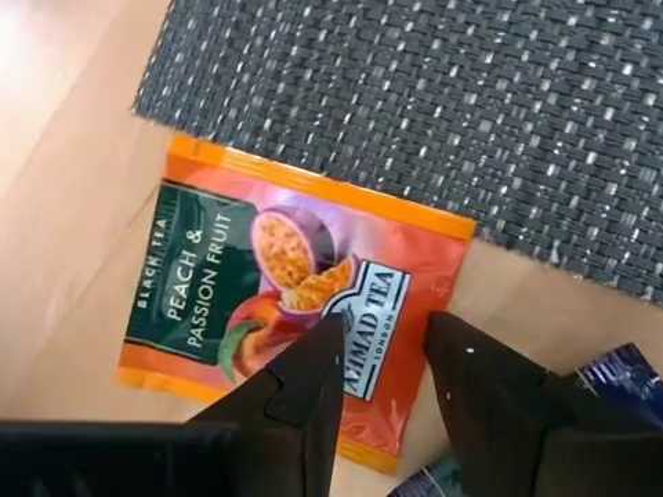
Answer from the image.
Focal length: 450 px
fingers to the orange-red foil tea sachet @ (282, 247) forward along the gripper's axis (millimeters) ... 7
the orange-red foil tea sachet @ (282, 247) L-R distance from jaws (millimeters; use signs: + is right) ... -23
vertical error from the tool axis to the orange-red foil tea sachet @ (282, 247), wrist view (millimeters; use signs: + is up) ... 19
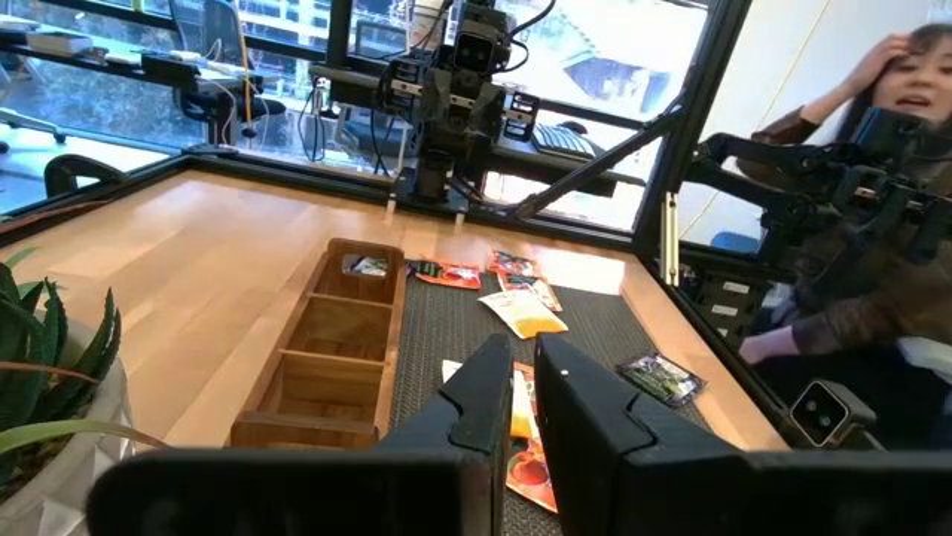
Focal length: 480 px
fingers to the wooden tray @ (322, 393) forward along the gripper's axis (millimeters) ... 173
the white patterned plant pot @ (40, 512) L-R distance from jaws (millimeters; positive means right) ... -117
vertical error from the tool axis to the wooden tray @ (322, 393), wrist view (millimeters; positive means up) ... -127
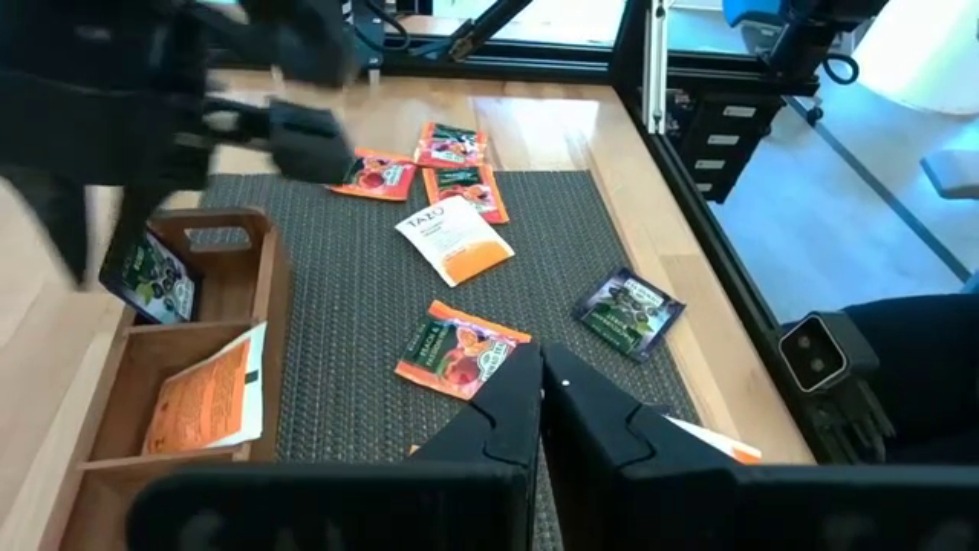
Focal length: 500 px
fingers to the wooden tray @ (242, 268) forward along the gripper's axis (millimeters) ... 235
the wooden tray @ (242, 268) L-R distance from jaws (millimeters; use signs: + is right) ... -190
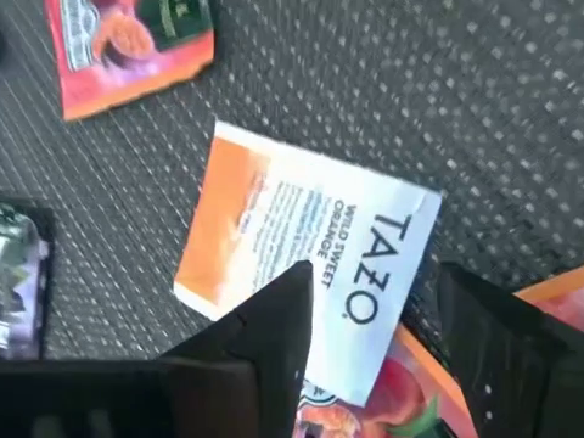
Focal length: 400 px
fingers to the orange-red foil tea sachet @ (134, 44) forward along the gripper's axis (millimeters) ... 67
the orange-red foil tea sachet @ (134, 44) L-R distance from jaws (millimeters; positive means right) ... -91
